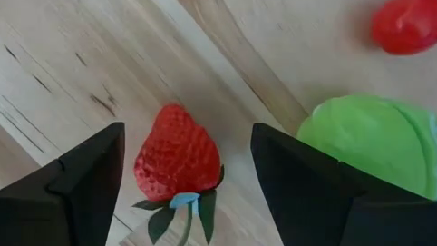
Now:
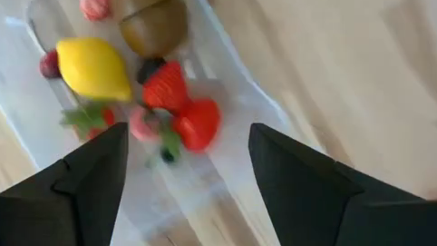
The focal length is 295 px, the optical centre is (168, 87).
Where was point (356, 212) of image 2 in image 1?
on the gripper
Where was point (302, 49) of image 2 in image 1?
out of view
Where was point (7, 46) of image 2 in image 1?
out of view
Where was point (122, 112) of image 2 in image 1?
out of view
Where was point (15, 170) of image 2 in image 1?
out of view
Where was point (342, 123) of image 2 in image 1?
out of view
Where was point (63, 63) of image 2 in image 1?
out of view
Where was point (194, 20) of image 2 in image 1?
out of view
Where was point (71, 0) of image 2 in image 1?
out of view
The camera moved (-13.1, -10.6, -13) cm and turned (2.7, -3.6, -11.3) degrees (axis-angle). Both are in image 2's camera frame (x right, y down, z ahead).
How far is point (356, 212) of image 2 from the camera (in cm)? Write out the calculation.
In image 1: it moves with the camera, so can't triangulate
Depth by eye ≈ 5.6 cm
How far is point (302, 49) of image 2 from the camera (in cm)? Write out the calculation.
In image 1: out of view, so can't triangulate
Depth by eye ≈ 24.0 cm
